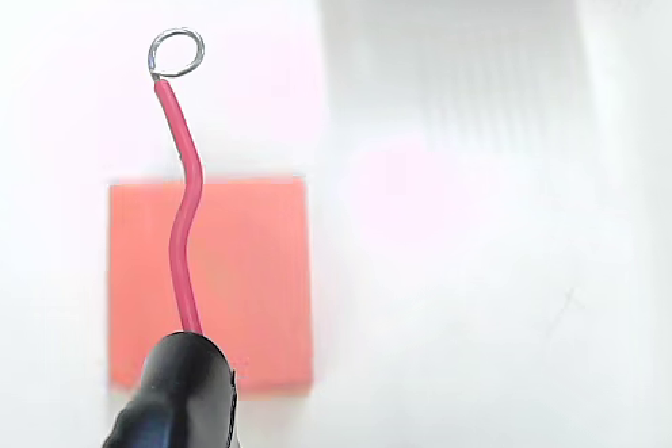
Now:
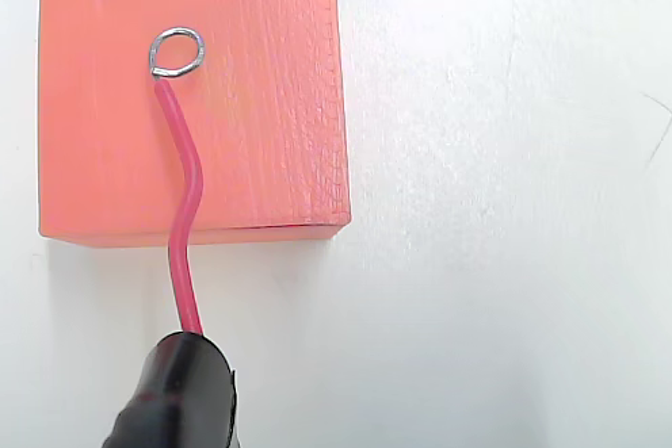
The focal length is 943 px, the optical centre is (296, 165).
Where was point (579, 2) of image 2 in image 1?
[496, 220]
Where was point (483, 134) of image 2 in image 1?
[418, 320]
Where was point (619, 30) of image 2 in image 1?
[527, 240]
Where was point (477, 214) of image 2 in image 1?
[413, 377]
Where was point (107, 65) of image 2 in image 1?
[153, 269]
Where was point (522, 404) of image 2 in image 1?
out of view
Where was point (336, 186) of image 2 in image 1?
[304, 353]
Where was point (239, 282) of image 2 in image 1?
[238, 421]
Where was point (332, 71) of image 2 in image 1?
[303, 278]
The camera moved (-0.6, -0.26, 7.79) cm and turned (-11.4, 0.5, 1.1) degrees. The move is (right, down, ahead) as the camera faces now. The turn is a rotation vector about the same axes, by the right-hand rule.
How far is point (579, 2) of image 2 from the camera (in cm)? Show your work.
Match in image 1: (496, 220)
Lens distortion: too large to triangulate
Depth ≈ 20.5 cm
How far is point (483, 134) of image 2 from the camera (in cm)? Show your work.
Match in image 1: (418, 320)
Lens distortion: small
Without the rotation = (418, 320) rotated by (11.4, -0.5, -1.1) degrees = (409, 129)
Disparity in x = 409 − 483 = -74 px
Pixels from centre = 409 − 296 = 113 px
Depth = (focal length × move right − pixels from centre × move ahead) ÷ disparity = (943 × (-0.6) − 113 × 7.79) ÷ (-74) = (-565.8 − 880.27) ÷ (-74) = -1446.07 ÷ (-74) = 19.5 cm
